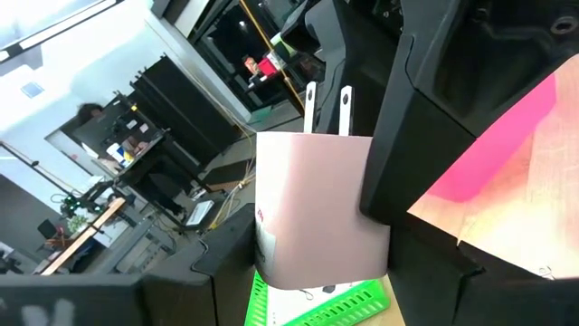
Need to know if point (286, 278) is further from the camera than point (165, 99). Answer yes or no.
No
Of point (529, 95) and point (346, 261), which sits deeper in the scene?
Point (529, 95)
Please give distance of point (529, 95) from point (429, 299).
32.2 centimetres
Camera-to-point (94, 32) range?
381.1 centimetres
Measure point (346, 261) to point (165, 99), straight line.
444.4 centimetres
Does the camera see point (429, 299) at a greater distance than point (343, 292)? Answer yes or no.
No
